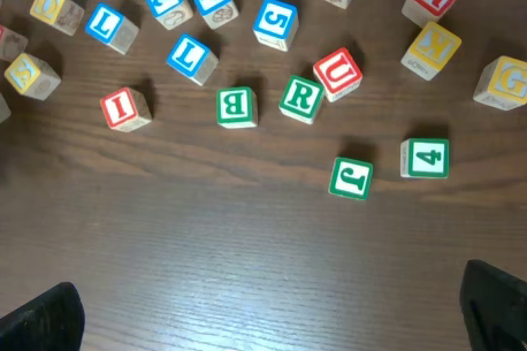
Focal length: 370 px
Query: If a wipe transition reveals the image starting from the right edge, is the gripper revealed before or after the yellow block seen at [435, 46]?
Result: after
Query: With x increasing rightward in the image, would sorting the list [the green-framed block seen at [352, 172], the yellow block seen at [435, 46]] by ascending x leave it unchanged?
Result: yes
